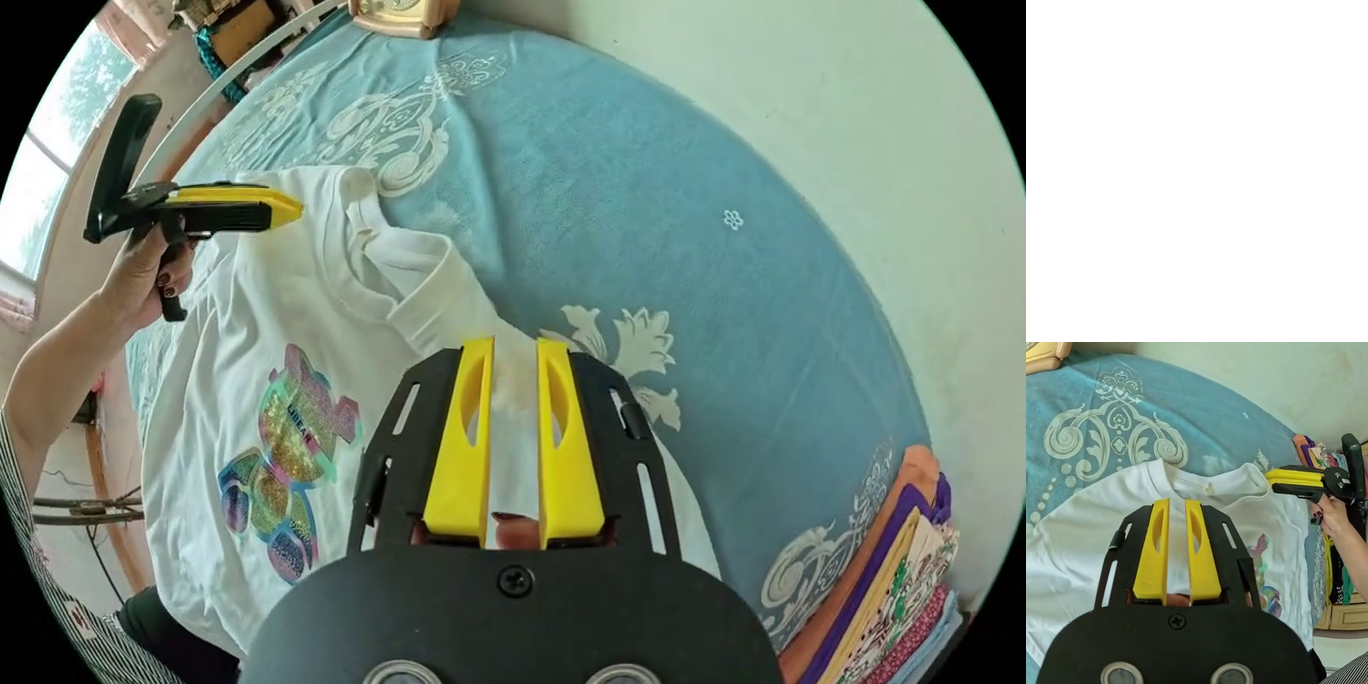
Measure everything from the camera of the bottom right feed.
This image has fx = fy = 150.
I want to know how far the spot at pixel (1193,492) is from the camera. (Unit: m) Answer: 0.315 metres
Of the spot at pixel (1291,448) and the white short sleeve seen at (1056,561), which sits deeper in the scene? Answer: the spot at pixel (1291,448)
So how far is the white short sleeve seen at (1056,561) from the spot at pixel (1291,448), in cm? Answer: 114.9 centimetres
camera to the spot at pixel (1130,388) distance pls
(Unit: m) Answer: 0.300 metres
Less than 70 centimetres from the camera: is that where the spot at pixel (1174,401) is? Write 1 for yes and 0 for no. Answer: 1
